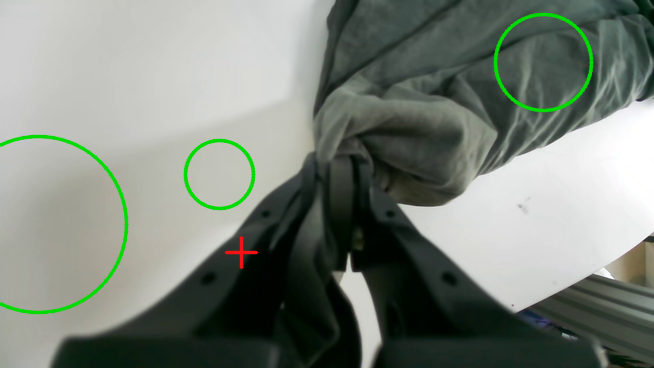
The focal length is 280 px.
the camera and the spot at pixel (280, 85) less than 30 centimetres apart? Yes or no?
Yes
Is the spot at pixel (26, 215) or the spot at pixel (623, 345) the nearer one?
The spot at pixel (26, 215)
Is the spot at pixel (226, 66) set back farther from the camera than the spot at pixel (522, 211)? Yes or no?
No
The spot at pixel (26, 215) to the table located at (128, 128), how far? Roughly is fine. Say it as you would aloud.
Eight centimetres
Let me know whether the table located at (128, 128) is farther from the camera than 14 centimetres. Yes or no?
Yes
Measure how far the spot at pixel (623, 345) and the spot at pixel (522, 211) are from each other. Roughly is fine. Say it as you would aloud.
Twenty-two centimetres
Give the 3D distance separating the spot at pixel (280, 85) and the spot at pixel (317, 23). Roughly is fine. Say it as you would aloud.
Five centimetres
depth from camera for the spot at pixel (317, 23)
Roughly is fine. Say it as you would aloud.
Twenty centimetres
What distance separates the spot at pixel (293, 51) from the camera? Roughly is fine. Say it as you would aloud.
Twenty centimetres
